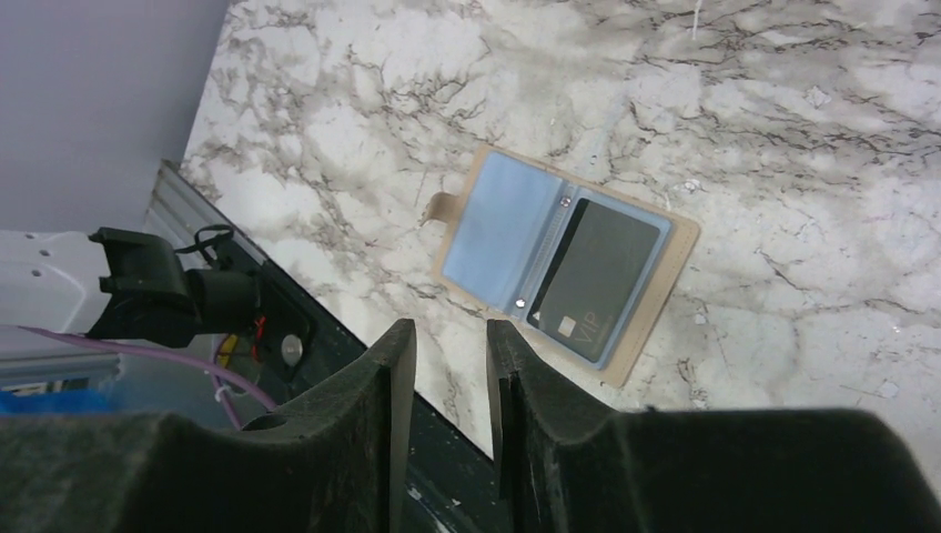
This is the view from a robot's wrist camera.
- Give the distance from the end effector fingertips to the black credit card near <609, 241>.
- 0.161 metres
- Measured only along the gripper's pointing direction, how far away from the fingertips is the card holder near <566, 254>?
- 0.113 metres
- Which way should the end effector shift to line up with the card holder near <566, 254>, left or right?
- right
